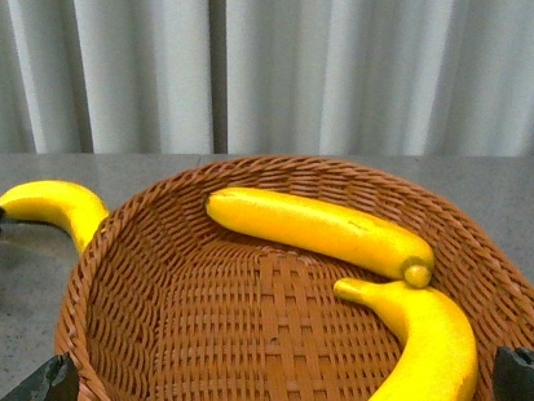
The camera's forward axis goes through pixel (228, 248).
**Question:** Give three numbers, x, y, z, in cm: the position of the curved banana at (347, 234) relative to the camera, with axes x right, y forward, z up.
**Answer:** (8.6, 37.3, 1.0)

